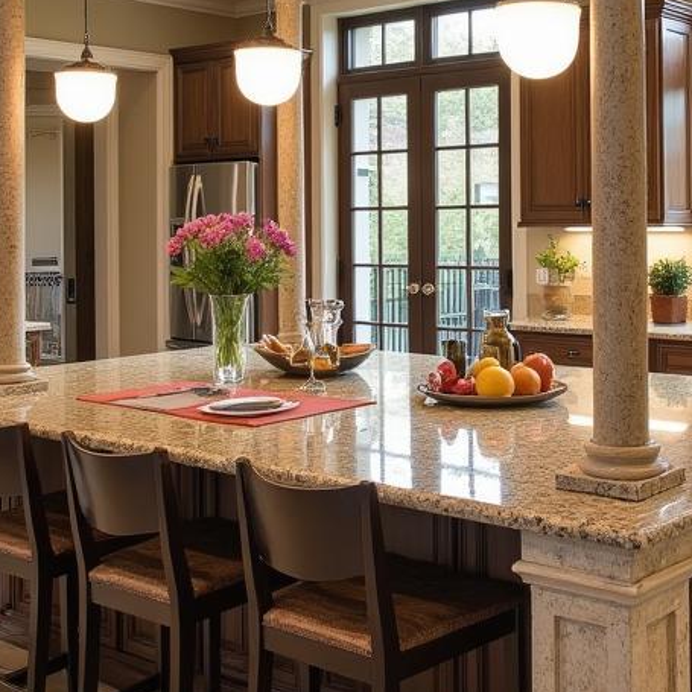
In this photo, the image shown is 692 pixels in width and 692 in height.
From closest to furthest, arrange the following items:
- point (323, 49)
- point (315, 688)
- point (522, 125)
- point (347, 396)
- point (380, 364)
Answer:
point (315, 688) → point (347, 396) → point (380, 364) → point (522, 125) → point (323, 49)

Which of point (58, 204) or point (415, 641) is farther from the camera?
point (58, 204)

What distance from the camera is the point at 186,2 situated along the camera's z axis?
711cm

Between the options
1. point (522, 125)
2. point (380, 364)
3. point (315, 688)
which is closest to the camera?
point (315, 688)

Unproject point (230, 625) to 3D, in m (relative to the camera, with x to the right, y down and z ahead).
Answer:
(-0.32, 0.79, 3.44)

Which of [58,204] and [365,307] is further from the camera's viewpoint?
[58,204]

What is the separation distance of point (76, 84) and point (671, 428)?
2289 mm

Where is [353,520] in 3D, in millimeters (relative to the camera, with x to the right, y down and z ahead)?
(19, 331, 2268)

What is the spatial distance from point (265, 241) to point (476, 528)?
1330 millimetres

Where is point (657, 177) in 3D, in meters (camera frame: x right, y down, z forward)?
(1.48, -0.80, 5.31)

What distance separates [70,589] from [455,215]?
3960mm

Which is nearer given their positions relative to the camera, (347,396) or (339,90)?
(347,396)

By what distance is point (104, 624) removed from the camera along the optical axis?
3.76 m

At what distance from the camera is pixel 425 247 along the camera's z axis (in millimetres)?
6762

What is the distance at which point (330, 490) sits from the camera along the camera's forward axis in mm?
2248

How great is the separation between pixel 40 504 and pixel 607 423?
1.55 meters

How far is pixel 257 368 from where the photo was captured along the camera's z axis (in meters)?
4.22

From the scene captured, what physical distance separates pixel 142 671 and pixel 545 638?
71.1 inches

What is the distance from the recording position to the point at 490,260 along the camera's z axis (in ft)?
21.2

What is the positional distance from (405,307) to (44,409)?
371cm

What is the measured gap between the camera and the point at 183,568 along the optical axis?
2686 millimetres

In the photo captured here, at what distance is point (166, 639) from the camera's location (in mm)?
3371

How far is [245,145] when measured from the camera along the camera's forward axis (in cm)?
670
